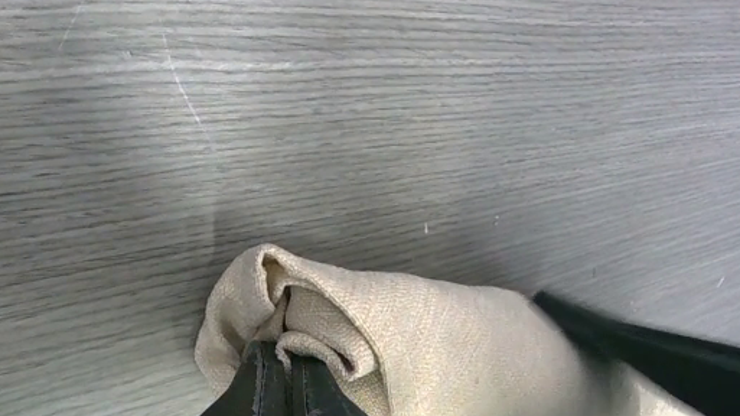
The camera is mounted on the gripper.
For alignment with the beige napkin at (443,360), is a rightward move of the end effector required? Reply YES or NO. YES
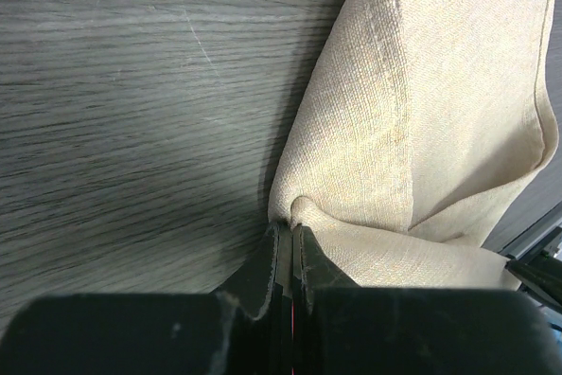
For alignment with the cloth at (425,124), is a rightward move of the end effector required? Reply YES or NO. YES
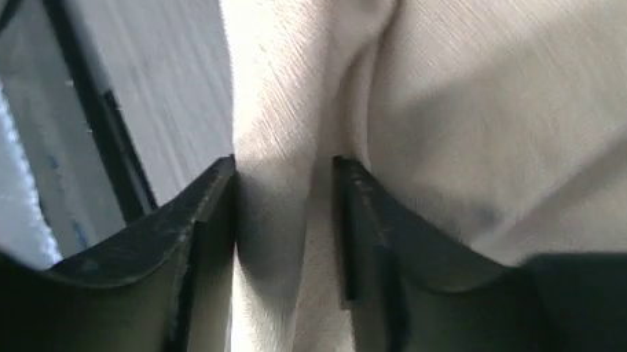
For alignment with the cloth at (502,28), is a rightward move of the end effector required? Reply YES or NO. YES
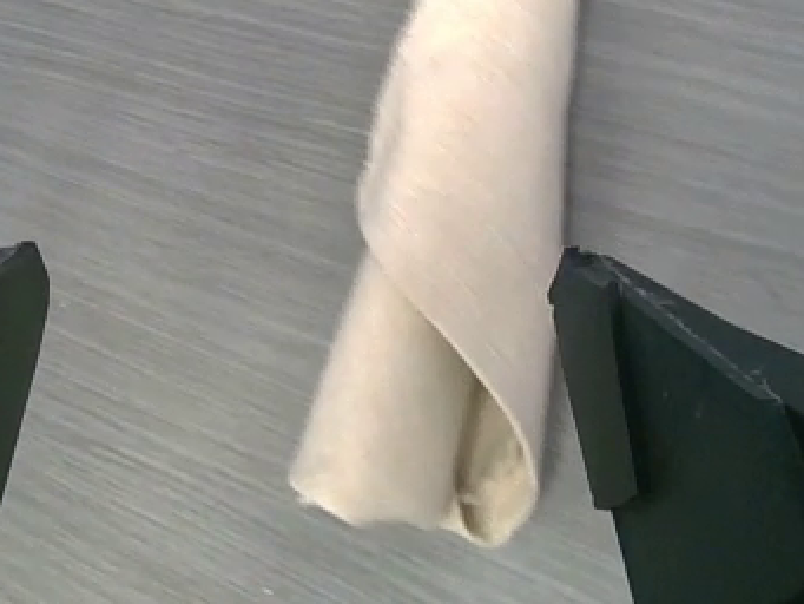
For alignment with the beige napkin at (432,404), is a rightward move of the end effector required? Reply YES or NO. YES
